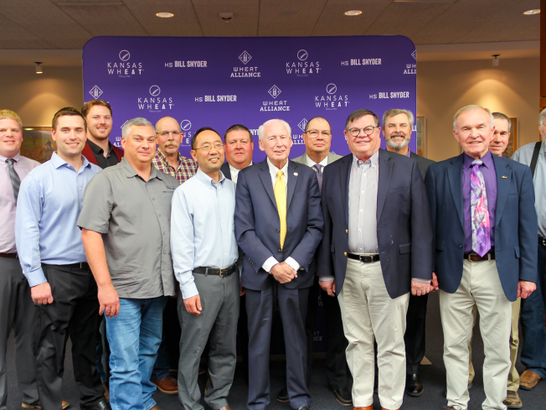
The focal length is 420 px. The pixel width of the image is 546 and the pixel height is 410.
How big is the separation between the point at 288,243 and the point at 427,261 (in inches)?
34.1

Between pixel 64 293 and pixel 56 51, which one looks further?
pixel 56 51

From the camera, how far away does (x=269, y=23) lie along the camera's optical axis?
20.2ft

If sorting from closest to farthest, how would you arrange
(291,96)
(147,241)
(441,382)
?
1. (147,241)
2. (441,382)
3. (291,96)

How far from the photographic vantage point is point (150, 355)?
9.14ft

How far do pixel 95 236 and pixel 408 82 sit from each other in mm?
3255

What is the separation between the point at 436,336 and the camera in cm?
441

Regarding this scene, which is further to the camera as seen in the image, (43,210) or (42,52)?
(42,52)

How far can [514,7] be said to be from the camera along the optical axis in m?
5.66

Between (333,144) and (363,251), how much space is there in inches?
72.7

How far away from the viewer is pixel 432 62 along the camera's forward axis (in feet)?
27.6

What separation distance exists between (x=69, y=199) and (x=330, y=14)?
4603 millimetres

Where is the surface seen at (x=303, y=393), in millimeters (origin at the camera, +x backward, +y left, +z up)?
(-2801, -206, -1270)

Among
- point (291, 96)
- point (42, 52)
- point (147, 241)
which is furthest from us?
point (42, 52)

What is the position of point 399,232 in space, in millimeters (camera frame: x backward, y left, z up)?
(-2591, -783, -172)

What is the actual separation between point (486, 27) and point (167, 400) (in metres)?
6.88

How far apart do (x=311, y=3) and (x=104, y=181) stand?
403 cm

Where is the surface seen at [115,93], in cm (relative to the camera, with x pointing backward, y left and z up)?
(-406, 153, 109)

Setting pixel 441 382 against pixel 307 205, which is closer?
pixel 307 205

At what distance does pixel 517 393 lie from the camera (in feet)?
10.2

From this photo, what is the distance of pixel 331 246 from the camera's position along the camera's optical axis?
2779mm

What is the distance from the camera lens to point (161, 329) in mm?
2820

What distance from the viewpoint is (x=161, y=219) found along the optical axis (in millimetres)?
2661
